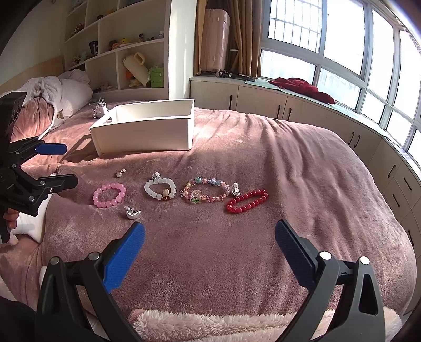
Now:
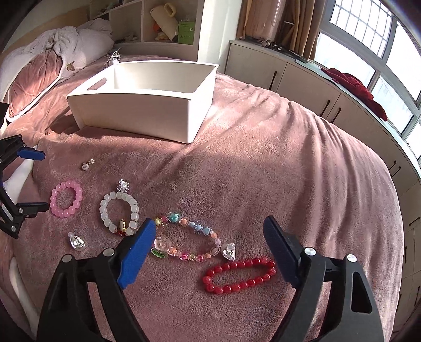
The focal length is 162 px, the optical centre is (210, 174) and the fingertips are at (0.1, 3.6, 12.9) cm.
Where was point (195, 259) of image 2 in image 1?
[218, 199]
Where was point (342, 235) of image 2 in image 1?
[306, 173]
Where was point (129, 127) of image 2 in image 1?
[144, 147]
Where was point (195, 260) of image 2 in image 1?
[218, 199]
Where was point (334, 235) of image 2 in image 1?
[299, 175]
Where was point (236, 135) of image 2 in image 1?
[216, 139]
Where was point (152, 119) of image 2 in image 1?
[161, 138]
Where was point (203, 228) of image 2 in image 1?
[216, 181]
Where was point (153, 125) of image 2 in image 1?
[162, 142]
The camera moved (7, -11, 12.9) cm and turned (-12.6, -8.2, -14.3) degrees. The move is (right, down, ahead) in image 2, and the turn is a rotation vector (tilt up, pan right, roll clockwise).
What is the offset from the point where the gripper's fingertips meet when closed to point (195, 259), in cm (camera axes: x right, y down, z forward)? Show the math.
Match in image 1: (218, 199)
Lens distortion: too large to triangulate
Depth: about 16.7 cm
Right of the camera: about -1.7 cm
Down from the camera: about 9.7 cm
Offset = (right, down, depth) - fingertips = (-1.7, 9.7, 16.7) - (0.1, 3.6, 12.9) = (-1.8, 6.1, 3.8) cm
Would the fingertips close on that exact spot? no
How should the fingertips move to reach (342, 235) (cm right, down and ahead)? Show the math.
Match in image 1: (306, 173)
Lens distortion: too large to triangulate
Depth: about 18.5 cm
Right of the camera: about 21.7 cm
Down from the camera: about 9.9 cm
Offset = (right, down, depth) - fingertips = (21.7, 9.9, 18.5) - (0.1, 3.6, 12.9) = (21.6, 6.3, 5.6) cm
Would the fingertips close on that exact spot? no
